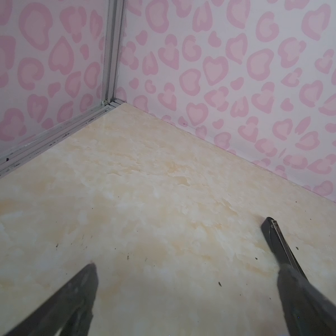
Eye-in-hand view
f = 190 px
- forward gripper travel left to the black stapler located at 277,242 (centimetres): 20.5
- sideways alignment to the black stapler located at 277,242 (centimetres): right: 18.4
